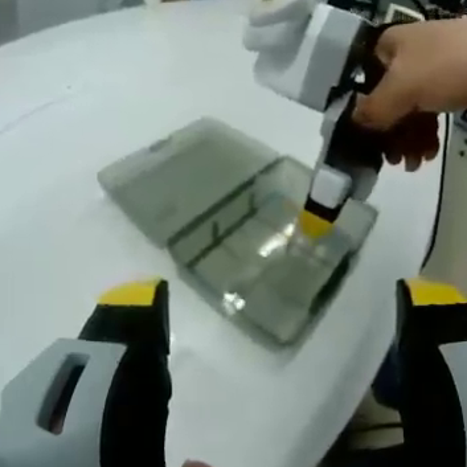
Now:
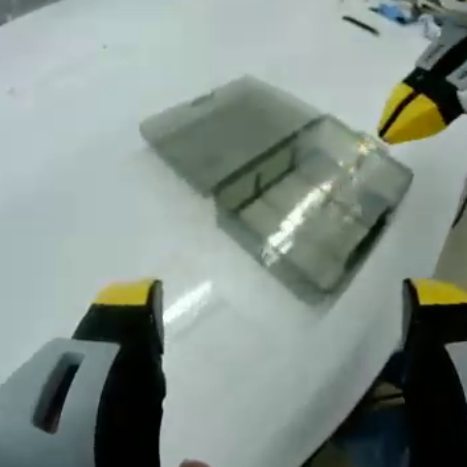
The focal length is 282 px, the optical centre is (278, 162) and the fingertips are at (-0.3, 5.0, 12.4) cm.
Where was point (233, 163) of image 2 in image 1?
[191, 211]
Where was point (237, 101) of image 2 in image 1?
[195, 144]
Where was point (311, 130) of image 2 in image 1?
[269, 173]
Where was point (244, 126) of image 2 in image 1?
[202, 171]
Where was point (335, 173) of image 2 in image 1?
[296, 216]
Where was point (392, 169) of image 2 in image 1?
[355, 209]
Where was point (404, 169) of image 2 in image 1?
[367, 208]
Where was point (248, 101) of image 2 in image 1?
[206, 144]
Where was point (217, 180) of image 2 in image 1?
[175, 230]
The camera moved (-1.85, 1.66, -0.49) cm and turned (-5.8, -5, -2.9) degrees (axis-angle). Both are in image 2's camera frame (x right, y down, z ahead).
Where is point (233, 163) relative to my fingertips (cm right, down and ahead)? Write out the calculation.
Match in image 1: (191, 211)
Lens distortion: too large to triangulate
Depth ≈ 25.8 cm
Right of the camera = (x - centre x) × depth / focal length = (233 - 278) × 25.8 / 282 = -4.1 cm
Down from the camera = (y - centre y) × depth / focal length = (163 - 162) × 25.8 / 282 = 0.1 cm
Offset = (right, down, depth) - fingertips = (-4.1, 0.1, 25.8) - (-0.3, 5.0, 12.4) = (-3.8, -4.9, 13.4) cm
Between the fingers? no
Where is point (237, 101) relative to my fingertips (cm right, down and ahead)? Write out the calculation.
Match in image 1: (195, 144)
Lens distortion: too large to triangulate
Depth ≈ 33.2 cm
Right of the camera ≈ -5.0 cm
Down from the camera ≈ -7.3 cm
Offset = (right, down, depth) - fingertips = (-5.0, -7.3, 33.2) - (-0.3, 5.0, 12.4) = (-4.7, -12.3, 20.8) cm
Between the fingers? no
